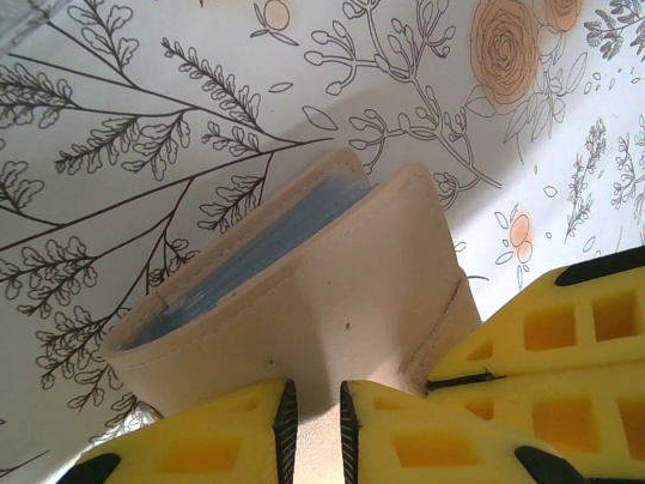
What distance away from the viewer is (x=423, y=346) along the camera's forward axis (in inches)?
4.44

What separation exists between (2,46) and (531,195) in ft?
0.555

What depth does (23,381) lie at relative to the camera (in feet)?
0.277

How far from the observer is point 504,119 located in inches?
6.33

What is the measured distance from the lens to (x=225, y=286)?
0.098 m

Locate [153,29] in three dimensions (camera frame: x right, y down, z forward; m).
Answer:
(-0.033, -0.041, 0.088)

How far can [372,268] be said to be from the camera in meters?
0.098

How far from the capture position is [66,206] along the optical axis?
84 mm

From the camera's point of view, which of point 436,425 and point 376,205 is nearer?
point 436,425

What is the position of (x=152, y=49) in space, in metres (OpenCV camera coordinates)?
(-0.033, -0.038, 0.089)

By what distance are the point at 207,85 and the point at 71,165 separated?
0.032 metres

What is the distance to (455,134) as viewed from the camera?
146 millimetres

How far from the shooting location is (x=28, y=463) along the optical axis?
8.7 centimetres

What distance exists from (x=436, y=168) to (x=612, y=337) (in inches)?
2.69

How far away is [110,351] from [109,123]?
4.4 centimetres

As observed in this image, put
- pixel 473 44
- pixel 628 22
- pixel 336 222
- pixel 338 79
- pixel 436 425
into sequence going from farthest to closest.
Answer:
pixel 628 22, pixel 473 44, pixel 338 79, pixel 336 222, pixel 436 425

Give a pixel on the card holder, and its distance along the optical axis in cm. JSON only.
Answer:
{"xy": [328, 289], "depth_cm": 9.2}

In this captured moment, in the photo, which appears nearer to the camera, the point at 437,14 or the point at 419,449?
the point at 419,449
